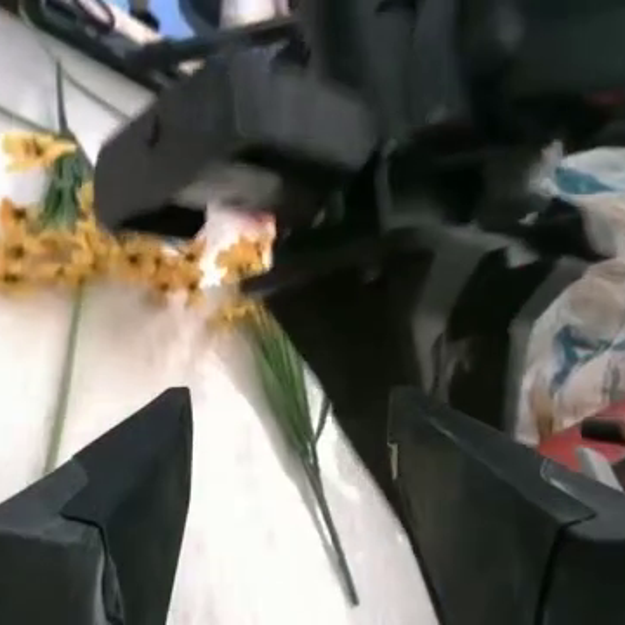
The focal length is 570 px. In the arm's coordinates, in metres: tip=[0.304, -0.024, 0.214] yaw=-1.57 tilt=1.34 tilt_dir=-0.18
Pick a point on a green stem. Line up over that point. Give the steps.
Green stem: pixel (309, 469)
Spot straight below the gripper: below the picture
Offset right in the picture ≈ 0.208 m
Offset up in the picture ≈ 0.217 m
Picture right, in the arm's axes = (cos(yaw), sin(yaw)) = (cos(-1.57), sin(-1.57)) = (0.001, -1.000)
Picture up, in the arm's axes = (-sin(yaw), cos(yaw)) = (1.000, 0.001)
Move = offset right × picture right + offset up × picture up = 0.208 × (0.001, -1.000) + 0.217 × (1.000, 0.001) = (0.217, -0.208) m
Target = tip + move = (0.304, -0.024) + (0.217, -0.208) = (0.521, -0.232) m
Length of the move = √(0.217² + (-0.208)²) = 0.301 m
Already lined up (within 0.02 m)? 0.301 ≥ 0.02, so no
